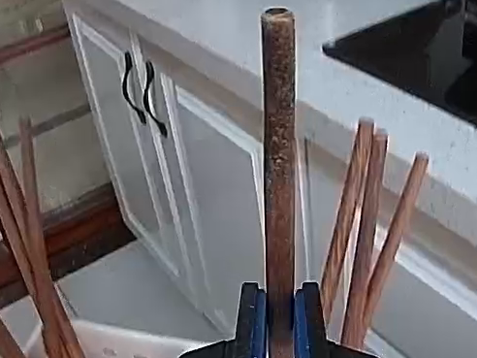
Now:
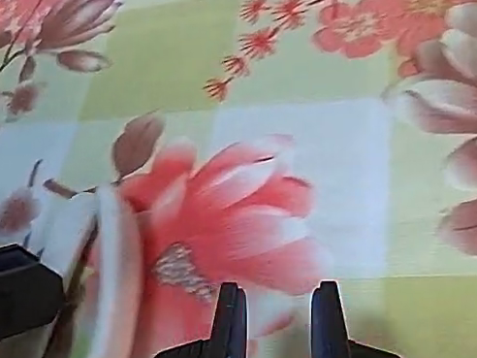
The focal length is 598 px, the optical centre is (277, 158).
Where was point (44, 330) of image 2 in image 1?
out of view
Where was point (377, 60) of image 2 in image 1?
out of view
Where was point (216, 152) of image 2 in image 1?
out of view
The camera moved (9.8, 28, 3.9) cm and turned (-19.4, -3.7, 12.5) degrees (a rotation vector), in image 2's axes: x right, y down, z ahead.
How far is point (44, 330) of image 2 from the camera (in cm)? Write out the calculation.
In image 1: out of view, so can't triangulate
Depth ≈ 16.6 cm
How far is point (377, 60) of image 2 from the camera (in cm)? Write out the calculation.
In image 1: out of view, so can't triangulate
Depth ≈ 18.7 cm
